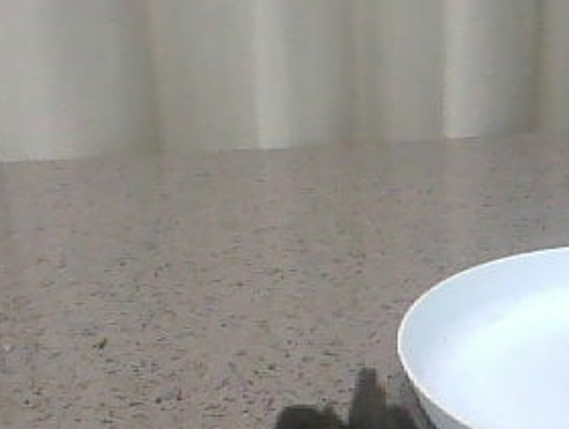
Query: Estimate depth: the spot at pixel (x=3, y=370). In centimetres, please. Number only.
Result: 39
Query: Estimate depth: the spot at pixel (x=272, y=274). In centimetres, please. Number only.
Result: 47
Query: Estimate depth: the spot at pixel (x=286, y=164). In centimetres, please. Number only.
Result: 67
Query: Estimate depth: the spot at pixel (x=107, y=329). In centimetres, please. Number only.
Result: 42
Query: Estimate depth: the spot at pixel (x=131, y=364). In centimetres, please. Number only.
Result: 38
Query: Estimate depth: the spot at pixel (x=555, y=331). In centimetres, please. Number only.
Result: 38
